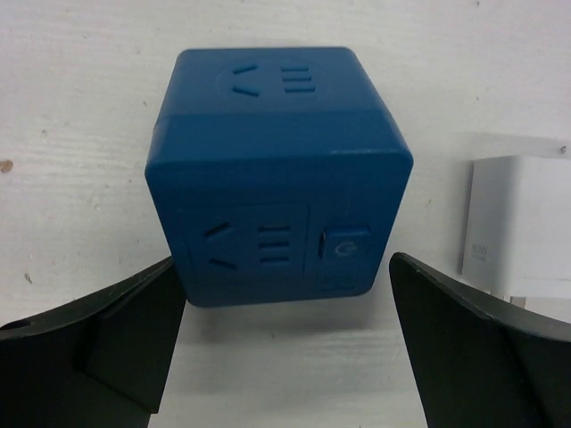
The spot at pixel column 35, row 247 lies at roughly 14.6 centimetres from the camera.
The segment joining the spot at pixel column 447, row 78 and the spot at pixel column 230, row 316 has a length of 14.5 centimetres.
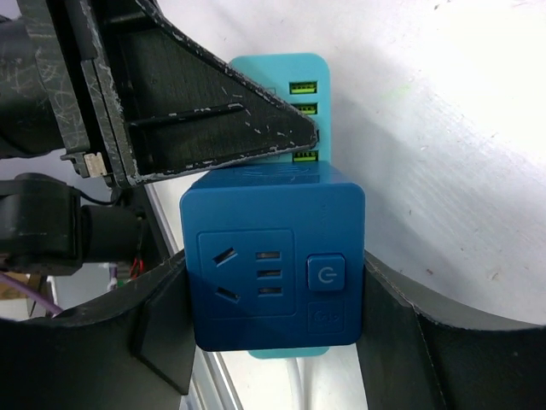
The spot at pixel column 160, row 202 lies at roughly 38.6 centimetres from the camera.
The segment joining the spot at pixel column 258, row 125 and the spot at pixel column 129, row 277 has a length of 35.1 centimetres.
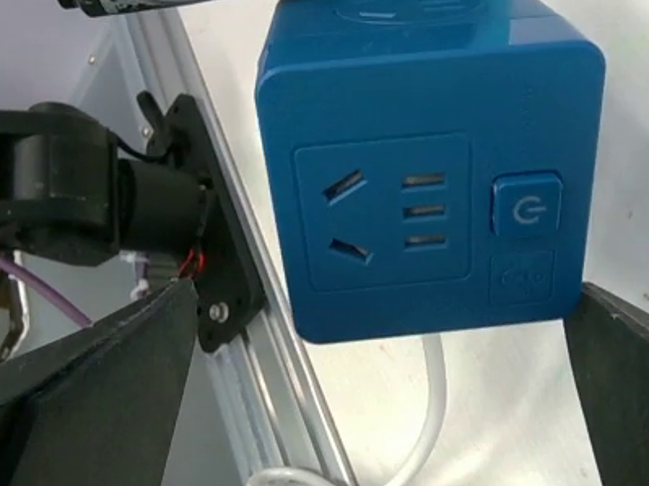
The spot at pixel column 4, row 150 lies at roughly 37.2 centimetres from the camera.
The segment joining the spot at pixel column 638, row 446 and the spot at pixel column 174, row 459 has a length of 44.3 centimetres.
